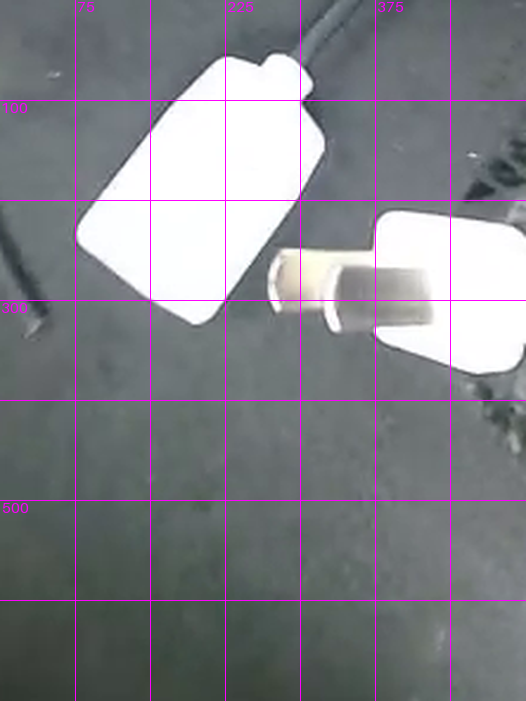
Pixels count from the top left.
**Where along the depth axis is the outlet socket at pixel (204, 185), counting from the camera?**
~217 millimetres.

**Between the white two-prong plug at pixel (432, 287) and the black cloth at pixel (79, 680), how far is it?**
~166 millimetres.

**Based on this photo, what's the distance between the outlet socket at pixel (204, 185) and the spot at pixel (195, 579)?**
~86 millimetres.

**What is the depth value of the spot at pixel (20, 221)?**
~235 millimetres.

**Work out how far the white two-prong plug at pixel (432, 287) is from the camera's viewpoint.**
~104 millimetres.

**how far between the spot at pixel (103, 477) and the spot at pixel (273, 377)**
~42 millimetres.

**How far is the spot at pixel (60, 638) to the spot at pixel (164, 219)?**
~92 millimetres.

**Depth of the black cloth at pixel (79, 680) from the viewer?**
~241 millimetres.

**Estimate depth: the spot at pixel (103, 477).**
~240 millimetres.

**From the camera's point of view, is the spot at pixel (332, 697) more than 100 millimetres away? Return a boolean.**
True

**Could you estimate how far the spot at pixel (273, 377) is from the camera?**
~243 millimetres.

